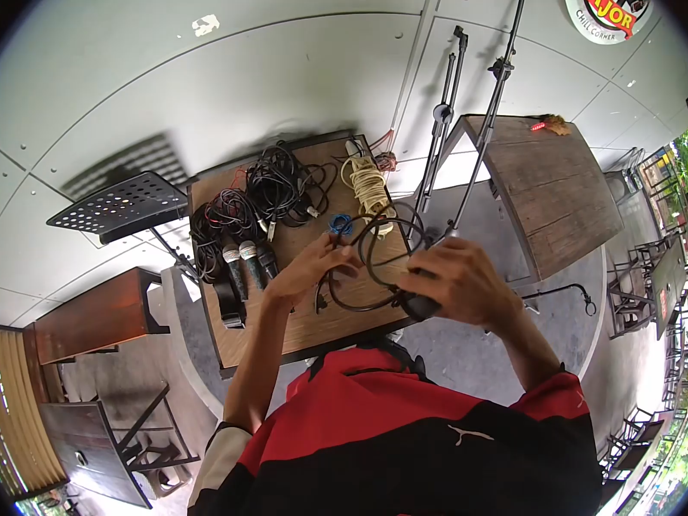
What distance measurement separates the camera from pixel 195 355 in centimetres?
125.2

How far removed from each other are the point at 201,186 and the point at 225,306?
0.398 m

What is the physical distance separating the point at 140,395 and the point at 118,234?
1.417m

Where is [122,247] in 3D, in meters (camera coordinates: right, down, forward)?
(-1.050, -0.064, 0.929)

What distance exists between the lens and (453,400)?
278 mm

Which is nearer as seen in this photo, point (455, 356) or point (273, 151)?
point (273, 151)

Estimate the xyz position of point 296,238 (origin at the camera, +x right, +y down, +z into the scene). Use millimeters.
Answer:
(-130, -53, 719)

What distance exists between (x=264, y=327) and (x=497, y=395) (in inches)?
69.11

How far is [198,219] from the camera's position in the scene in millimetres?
709

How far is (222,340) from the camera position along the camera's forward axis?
645mm

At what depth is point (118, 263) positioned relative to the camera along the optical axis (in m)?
1.114

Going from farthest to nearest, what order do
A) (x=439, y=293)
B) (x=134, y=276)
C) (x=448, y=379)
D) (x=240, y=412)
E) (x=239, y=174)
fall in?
(x=448, y=379) → (x=134, y=276) → (x=239, y=174) → (x=240, y=412) → (x=439, y=293)

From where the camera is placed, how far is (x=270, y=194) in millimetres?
708

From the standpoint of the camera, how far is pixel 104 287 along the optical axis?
1049 millimetres

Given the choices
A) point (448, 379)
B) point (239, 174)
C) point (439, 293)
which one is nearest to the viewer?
point (439, 293)

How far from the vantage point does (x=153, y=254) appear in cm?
127.9

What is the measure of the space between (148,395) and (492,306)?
6.940 ft

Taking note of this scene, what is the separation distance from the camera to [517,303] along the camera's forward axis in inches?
9.93

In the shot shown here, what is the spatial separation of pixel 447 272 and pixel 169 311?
1.591m

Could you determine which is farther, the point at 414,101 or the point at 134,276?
the point at 134,276

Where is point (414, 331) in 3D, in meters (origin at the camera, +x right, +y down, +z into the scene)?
(0.394, 0.405, 1.389)

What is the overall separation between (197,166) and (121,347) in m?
1.739

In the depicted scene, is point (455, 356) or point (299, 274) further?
point (455, 356)
